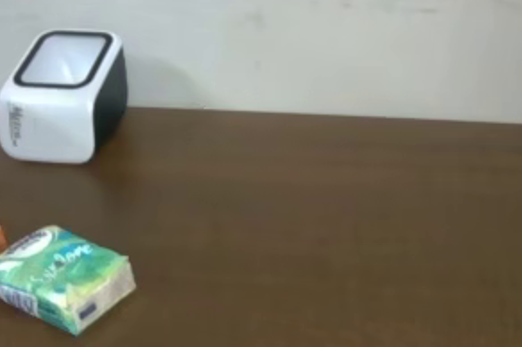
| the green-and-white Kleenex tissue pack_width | 3.1 in |
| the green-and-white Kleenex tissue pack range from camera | 13.5 in |
